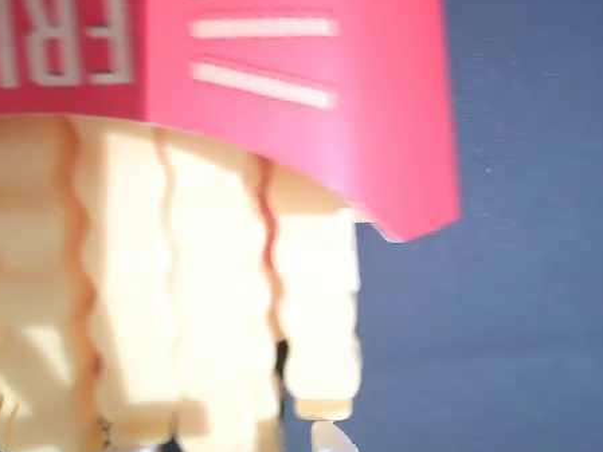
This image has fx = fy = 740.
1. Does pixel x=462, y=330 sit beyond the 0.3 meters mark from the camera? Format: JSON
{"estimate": false}
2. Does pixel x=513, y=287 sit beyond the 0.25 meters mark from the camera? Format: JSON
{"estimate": false}
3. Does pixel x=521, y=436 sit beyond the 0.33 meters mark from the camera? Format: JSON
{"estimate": false}
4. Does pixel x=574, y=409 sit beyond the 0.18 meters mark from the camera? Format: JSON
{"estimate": false}
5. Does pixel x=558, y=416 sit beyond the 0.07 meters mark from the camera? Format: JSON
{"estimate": true}
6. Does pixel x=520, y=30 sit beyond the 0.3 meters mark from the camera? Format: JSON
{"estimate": false}
